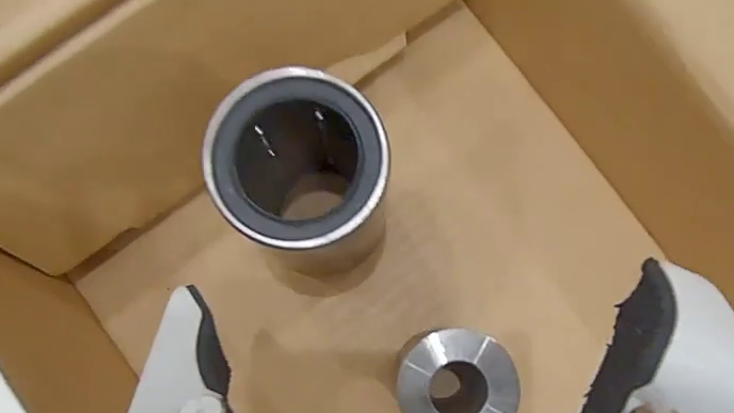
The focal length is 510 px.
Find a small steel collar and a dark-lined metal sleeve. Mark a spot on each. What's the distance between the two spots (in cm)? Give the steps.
Small steel collar: pixel (457, 394), depth ≈ 16.3 cm
Dark-lined metal sleeve: pixel (298, 162), depth ≈ 18.1 cm
Offset in the image plane ≈ 9.5 cm
Depth offset = 18.1 - 16.3 = 1.8 cm
Total distance = sqrt(offset in the image plane^2 + depth offset^2) = sqrt(9.5^2 + 1.8^2) = 9.7 cm
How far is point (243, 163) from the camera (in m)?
0.146
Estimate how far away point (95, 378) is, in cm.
17.4
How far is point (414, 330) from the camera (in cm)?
20.7
